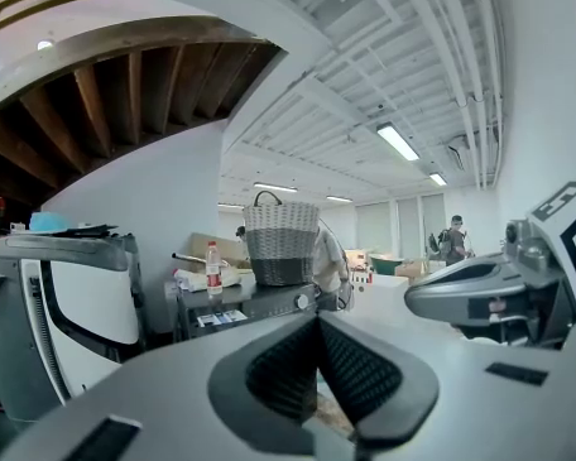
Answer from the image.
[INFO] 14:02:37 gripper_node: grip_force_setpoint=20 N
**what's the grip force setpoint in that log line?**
20 N

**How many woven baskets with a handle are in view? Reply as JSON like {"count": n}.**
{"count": 1}

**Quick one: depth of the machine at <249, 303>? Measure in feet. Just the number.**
2.4

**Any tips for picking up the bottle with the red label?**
Grip it gently around the middle and keep it upright so it doesn't get crushed or tip over.

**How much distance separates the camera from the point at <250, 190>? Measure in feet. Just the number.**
15.0

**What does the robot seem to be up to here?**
It isn't clear, but the gripper is open and facing a dark-topped appliance with a basket on it, so it may be about to do a household chore there.

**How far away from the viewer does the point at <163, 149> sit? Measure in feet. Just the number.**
5.6

